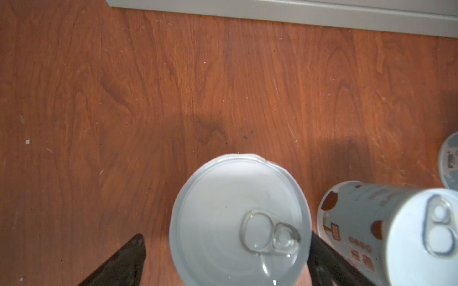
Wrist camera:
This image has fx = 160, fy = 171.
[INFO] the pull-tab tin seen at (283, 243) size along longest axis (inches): 1.3
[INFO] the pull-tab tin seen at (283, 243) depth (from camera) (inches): 3.4
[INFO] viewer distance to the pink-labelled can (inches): 3.6
